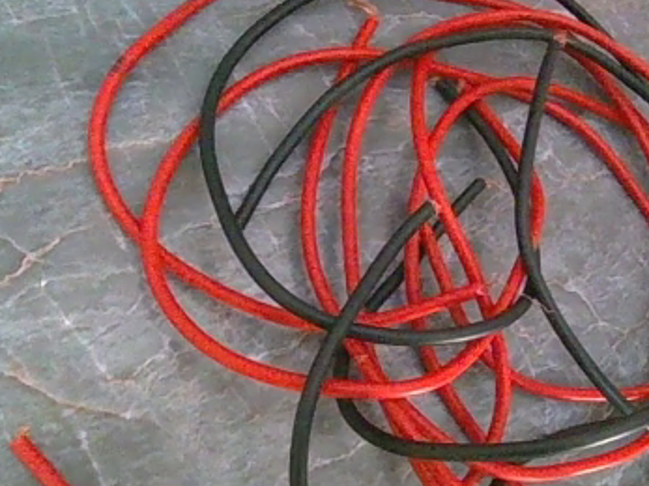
<question>What is the direct line distance between pixel column 461, row 301 and pixel column 384, row 367? (Unit: inches) Roughly is fine. Just the number.</question>
<answer>1</answer>
<question>What is the depth value of pixel column 461, row 301? (Unit: inches) Roughly is fine. Just the number.</question>
<answer>6</answer>
<question>Distance from camera: which is greater, pixel column 620, row 318 or pixel column 266, row 374?</question>
<answer>pixel column 620, row 318</answer>
<question>Tell me how far into the scene pixel column 384, row 367 sits, measured from the camera. (Unit: inches) Roughly is fine. Just the number.</question>
<answer>6</answer>
<question>Pixel column 251, row 380: more than 13 inches from the lens or not?</question>
<answer>No</answer>
<question>Does the gap between the lens and pixel column 382, row 414 exceed 2.7 inches?</question>
<answer>Yes</answer>
